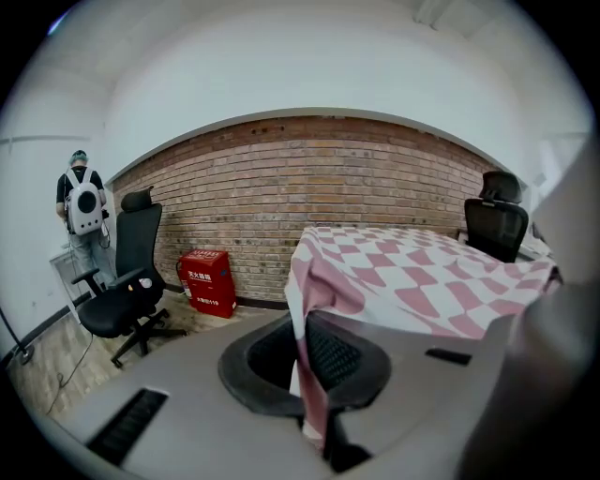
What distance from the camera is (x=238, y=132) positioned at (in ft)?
2.69

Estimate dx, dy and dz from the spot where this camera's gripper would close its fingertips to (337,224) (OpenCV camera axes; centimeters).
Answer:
(24.2, -15.6, 84.4)

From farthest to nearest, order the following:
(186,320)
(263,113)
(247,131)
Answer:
(186,320) > (247,131) > (263,113)

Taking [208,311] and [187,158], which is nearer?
[187,158]

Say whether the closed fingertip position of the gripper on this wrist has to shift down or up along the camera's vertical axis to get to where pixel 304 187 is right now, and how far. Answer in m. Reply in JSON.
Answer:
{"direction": "up", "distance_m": 0.400}

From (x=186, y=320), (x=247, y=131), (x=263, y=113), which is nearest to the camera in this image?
(x=263, y=113)

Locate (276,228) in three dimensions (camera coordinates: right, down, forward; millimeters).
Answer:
(-175, -80, 995)

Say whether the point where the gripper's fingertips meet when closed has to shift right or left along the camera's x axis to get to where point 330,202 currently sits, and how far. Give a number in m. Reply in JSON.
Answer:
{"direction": "right", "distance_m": 0.191}

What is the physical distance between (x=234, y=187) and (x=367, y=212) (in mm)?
955

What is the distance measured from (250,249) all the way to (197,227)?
52.2 cm

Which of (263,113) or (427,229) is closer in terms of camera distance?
(263,113)

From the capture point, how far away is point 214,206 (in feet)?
3.23

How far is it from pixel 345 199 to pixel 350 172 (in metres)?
0.18

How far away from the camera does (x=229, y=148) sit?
85.5 centimetres

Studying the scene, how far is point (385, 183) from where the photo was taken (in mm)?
846

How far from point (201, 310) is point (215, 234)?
0.73 m

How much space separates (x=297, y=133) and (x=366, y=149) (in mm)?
463

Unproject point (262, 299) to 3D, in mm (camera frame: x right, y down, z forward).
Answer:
(-346, 539, 1189)

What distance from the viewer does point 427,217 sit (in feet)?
2.87

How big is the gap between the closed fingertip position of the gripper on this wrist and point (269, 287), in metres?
1.12

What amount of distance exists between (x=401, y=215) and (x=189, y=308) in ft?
6.51

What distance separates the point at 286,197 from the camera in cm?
93.0

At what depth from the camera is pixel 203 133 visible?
31.43 inches

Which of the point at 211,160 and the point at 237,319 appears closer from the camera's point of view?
the point at 211,160

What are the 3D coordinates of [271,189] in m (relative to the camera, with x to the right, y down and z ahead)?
(-0.199, -0.337, 0.922)

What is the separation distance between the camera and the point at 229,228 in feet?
3.36

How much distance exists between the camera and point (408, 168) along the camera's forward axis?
797 millimetres
